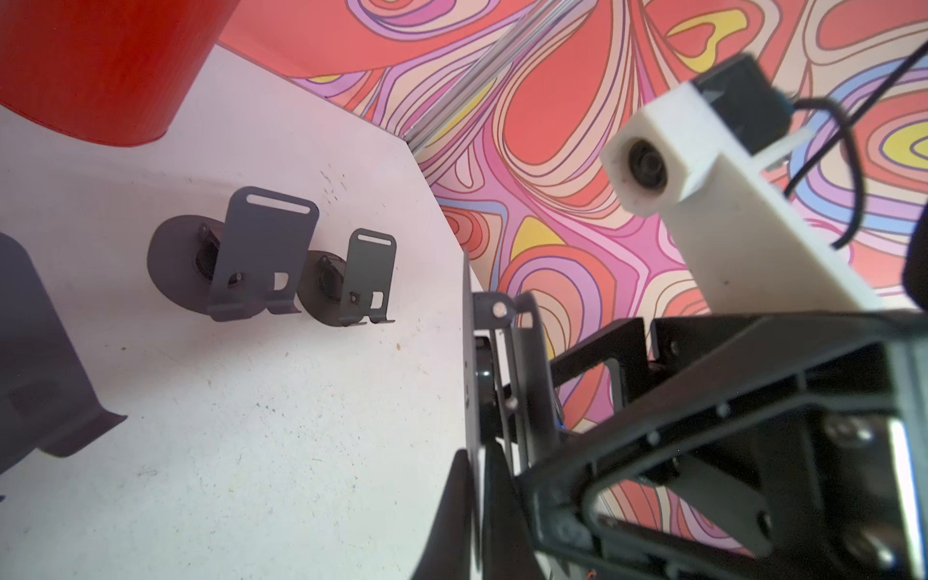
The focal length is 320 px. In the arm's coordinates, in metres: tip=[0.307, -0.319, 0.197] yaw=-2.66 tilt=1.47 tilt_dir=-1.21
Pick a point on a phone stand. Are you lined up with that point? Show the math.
Phone stand: pixel (470, 351)
Where the gripper would land, going straight down: (466, 468)
Error right in the picture ≈ -0.014 m
Error up in the picture ≈ 0.025 m
Picture right, in the arm's axes = (cos(yaw), sin(yaw)) = (cos(-2.66), sin(-2.66)) = (-0.886, -0.463)
Picture up, in the arm's axes = (-sin(yaw), cos(yaw)) = (0.463, -0.886)
Move = error right * picture right + error up * picture up = -0.014 * (-0.886, -0.463) + 0.025 * (0.463, -0.886) = (0.024, -0.016) m
New position = tip + move = (0.307, -0.319) + (0.024, -0.016) = (0.331, -0.335) m
Length of the move = sqrt(0.024^2 + (-0.016)^2) = 0.029 m
Lined up (within 0.02 m)? 0.029 >= 0.02, so no
